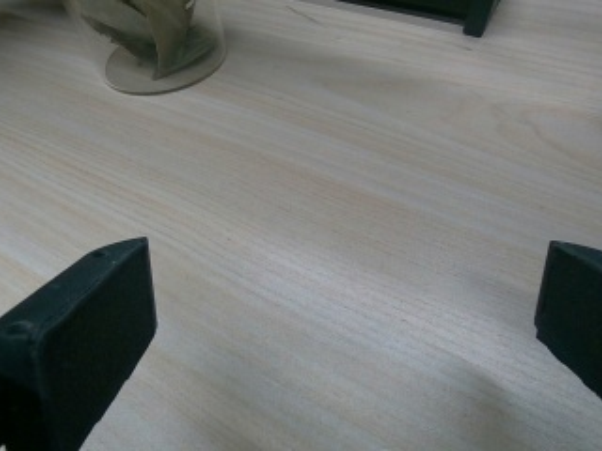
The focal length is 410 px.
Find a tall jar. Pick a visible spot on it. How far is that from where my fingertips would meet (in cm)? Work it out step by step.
Where the fingertips would meet: pixel (340, 249), depth ≈ 11.2 cm
Tall jar: pixel (155, 40), depth ≈ 18.1 cm
Forward = object depth - fingertip depth = 18.1 - 11.2 = 6.9 cm
Right of the fingertips ≈ -7.7 cm
Down from the fingertips ≈ -8.9 cm
Distance = sqrt(forward^2 + right^2 + down^2) = sqrt(6.9^2 + (-7.7)^2 + (-8.9)^2) = 13.6 cm
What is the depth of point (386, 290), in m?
0.125
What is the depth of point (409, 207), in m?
0.144
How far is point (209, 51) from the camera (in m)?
0.199
